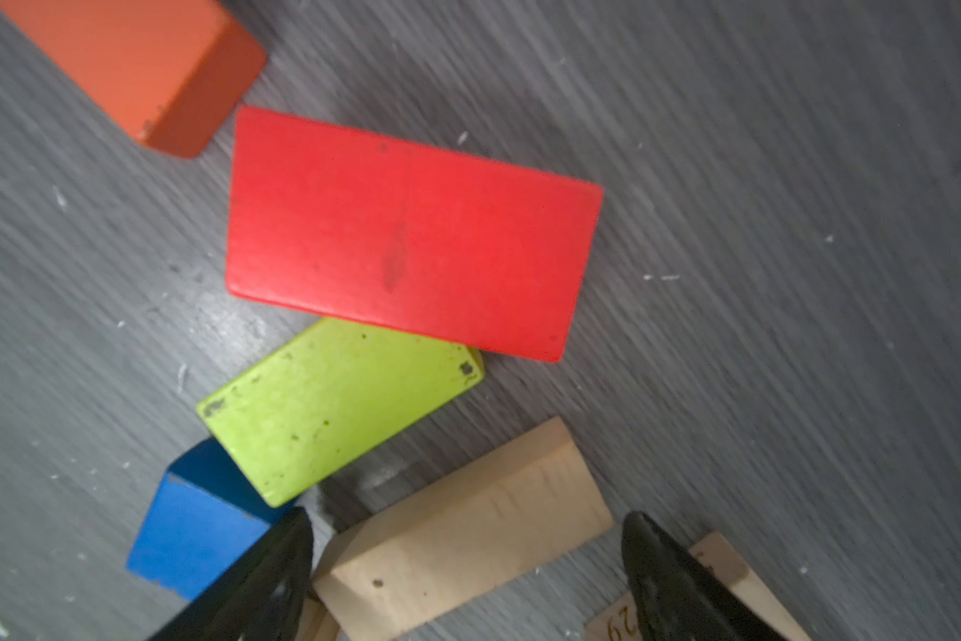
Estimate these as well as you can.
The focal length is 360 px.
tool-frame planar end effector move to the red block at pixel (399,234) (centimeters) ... 1.1 left, 7.3 up
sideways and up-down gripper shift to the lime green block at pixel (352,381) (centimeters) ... 2.5 left, 4.1 up
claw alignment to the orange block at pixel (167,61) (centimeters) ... 5.6 left, 9.8 up
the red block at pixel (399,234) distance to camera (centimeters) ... 5.9
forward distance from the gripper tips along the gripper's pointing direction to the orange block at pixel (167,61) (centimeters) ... 2.0
